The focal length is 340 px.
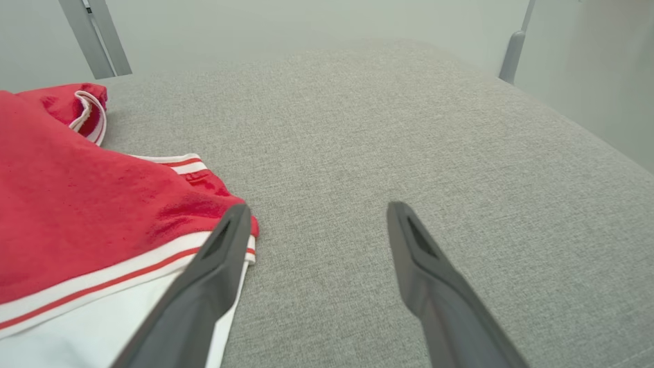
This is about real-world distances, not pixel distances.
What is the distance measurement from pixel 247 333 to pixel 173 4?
0.69 meters

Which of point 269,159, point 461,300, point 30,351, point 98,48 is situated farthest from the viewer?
point 98,48

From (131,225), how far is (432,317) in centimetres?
17.9

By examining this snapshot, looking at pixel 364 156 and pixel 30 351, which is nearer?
pixel 30 351

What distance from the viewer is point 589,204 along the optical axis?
24.2 centimetres

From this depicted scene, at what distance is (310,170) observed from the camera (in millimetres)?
257

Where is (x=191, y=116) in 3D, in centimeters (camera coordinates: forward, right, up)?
(31.2, -12.7, 6.4)

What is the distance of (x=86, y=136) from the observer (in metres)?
0.26

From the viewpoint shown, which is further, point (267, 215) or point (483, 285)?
point (267, 215)

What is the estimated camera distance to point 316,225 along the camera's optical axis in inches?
8.60

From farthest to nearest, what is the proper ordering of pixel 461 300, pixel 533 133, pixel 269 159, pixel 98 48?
pixel 98 48 > pixel 533 133 > pixel 269 159 > pixel 461 300

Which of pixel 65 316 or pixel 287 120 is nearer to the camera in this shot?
pixel 65 316

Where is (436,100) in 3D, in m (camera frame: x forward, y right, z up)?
(0.347, 0.108, 0.083)

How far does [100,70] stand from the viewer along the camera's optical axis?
0.68 metres

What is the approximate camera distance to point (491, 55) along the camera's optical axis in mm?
946

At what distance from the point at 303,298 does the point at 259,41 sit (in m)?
0.68

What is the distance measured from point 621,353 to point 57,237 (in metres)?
0.31

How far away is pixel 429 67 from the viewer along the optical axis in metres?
0.42

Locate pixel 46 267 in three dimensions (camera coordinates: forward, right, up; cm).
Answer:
(17.3, -15.3, -4.6)

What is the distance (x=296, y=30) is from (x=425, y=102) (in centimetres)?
50.9

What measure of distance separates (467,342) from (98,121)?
31.2 cm

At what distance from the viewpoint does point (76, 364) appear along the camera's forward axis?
0.15m

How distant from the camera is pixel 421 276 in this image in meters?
0.08
